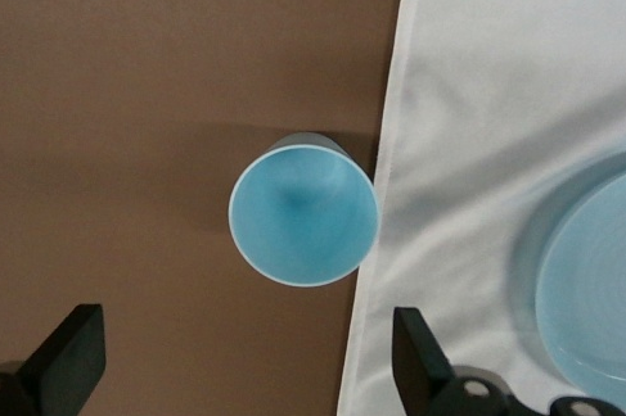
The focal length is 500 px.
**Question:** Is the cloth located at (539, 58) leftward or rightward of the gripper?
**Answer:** Right

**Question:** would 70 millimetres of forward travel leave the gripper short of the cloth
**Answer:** Yes

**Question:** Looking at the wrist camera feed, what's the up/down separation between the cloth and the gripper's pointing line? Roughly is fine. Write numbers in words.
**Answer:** Up one hundred five millimetres

